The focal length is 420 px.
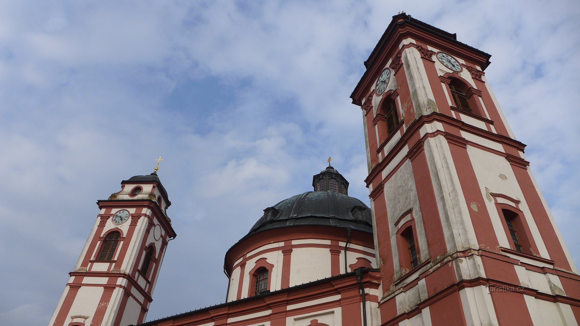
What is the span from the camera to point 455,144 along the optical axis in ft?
42.7

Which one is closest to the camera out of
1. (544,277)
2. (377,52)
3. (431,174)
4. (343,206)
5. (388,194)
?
(544,277)

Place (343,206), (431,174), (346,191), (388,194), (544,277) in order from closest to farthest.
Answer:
(544,277)
(431,174)
(388,194)
(343,206)
(346,191)

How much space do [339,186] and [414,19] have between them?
553 inches

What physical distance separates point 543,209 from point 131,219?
21.5 meters

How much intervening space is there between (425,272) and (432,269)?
312 mm

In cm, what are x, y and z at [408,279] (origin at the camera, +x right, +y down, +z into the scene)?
(340, 336, 1206)

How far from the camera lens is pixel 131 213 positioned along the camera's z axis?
84.7ft

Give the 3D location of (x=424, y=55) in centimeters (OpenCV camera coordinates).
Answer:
(530, -425, 1650)

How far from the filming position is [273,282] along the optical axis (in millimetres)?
18750

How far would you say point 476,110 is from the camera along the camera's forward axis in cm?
1566

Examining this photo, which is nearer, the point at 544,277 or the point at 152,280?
the point at 544,277

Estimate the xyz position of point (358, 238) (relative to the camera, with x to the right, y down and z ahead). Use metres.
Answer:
(3.29, 3.61, 20.14)

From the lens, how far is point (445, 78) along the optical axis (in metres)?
16.0

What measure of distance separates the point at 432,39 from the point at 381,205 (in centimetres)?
764

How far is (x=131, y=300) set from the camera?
23203 millimetres

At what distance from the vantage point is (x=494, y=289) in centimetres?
939

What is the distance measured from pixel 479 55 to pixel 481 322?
13.1m

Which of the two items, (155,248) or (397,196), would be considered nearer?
(397,196)

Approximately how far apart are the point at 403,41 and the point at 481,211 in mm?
8660

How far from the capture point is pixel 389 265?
44.2 feet

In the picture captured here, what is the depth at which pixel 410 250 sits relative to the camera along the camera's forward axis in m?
13.0

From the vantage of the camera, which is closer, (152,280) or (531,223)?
(531,223)
